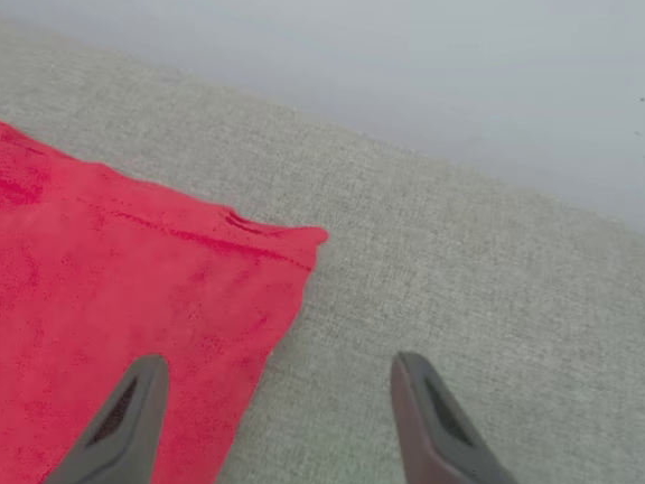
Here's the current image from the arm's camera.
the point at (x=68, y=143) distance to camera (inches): 9
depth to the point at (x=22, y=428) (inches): 6
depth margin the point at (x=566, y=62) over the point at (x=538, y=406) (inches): 5
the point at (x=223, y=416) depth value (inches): 7
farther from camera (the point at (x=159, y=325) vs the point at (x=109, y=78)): point at (x=109, y=78)
